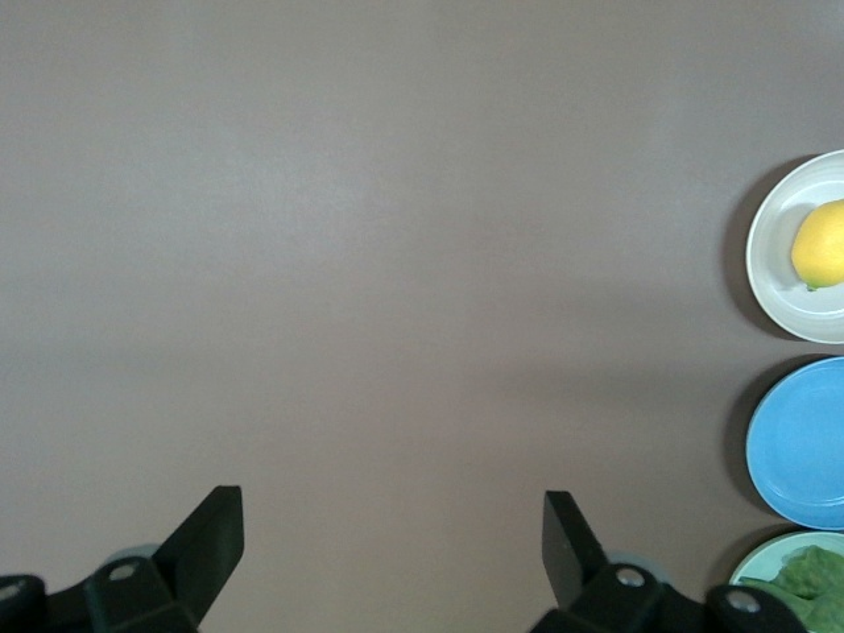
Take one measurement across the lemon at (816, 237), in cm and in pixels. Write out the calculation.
True size ≈ 8.0 cm
Opposite edges: (816, 207), (816, 288)
Size in the image = 288 - 207 = 81 px
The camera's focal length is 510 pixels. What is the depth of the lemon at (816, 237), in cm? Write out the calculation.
Depth = focal length · true size / size in the image = 510 · 8.0 / 81 = 50.4 cm
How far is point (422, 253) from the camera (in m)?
0.563
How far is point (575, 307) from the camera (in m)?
0.564
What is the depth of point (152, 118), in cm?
55.5
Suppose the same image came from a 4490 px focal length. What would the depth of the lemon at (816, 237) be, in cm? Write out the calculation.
Depth = focal length · true size / size in the image = 4490 · 8.0 / 81 = 443.5 cm
